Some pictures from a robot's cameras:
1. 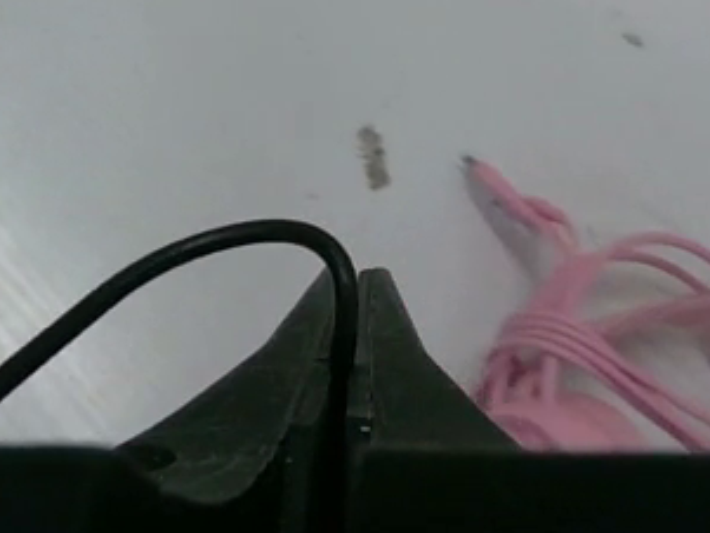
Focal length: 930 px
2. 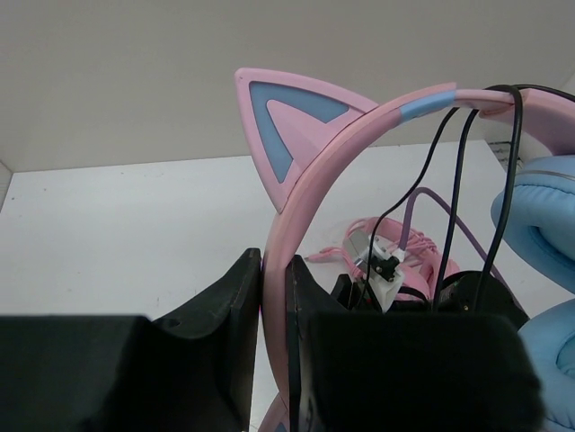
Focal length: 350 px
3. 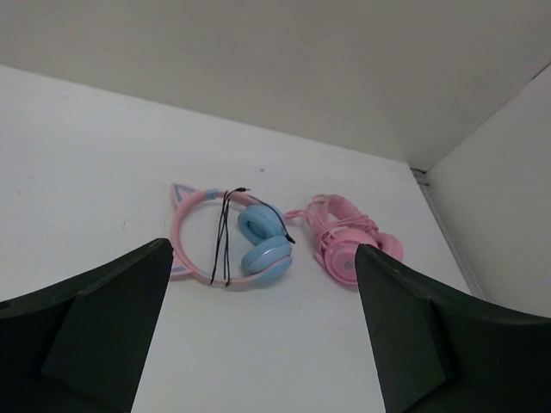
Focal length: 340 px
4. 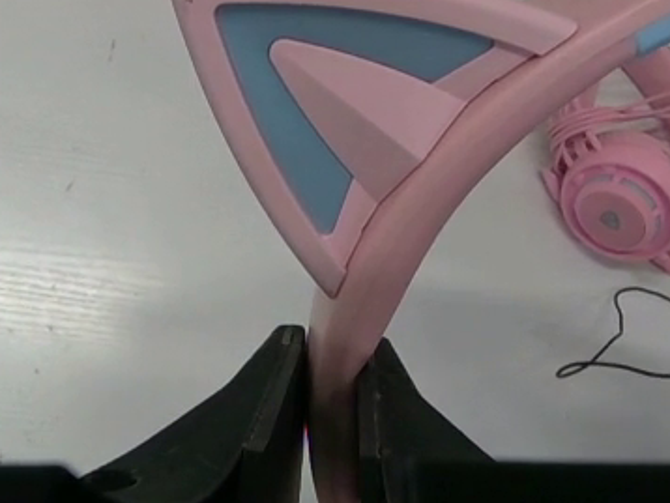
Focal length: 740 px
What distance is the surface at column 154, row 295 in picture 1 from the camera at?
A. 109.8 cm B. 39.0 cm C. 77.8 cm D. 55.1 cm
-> B.
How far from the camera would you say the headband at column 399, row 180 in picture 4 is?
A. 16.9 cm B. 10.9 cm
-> B.
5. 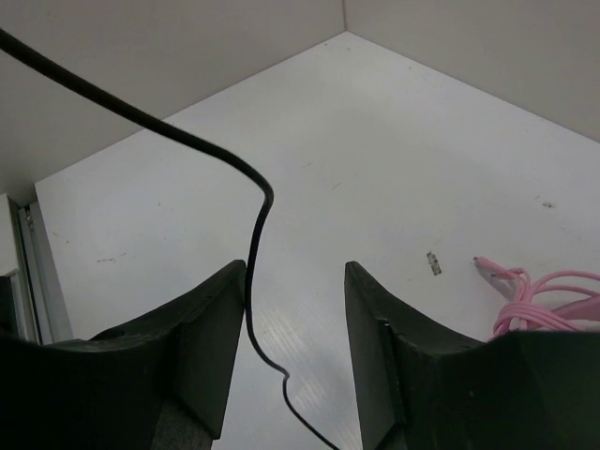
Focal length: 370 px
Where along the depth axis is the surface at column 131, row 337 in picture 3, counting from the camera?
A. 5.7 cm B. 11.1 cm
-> B.
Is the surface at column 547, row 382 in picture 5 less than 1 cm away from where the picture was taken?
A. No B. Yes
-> A.
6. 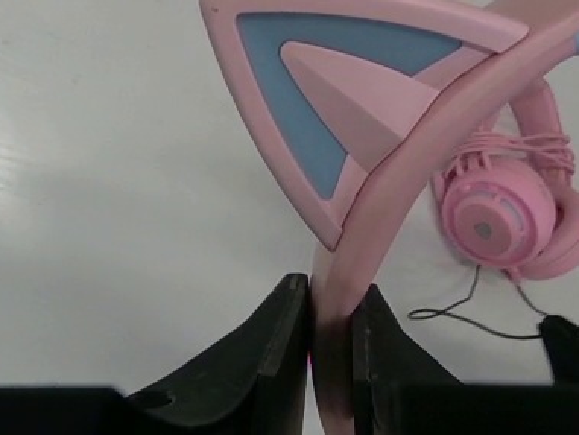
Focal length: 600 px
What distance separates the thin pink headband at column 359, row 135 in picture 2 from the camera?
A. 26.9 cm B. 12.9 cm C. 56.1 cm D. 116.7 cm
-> B.
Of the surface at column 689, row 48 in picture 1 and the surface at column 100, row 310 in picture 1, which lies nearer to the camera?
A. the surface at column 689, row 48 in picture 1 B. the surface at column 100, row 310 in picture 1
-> B.
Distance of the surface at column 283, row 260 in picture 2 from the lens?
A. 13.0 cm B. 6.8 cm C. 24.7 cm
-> A.
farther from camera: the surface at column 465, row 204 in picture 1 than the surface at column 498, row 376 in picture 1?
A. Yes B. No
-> A.
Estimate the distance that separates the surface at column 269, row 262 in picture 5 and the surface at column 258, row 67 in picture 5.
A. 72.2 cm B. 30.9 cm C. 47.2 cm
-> C.
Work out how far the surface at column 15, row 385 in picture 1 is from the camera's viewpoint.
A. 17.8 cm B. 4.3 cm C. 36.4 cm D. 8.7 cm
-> C.
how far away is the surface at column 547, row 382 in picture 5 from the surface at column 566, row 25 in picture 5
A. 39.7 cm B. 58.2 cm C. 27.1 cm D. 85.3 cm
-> B.
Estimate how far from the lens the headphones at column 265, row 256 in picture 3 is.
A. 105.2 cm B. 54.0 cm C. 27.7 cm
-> B.
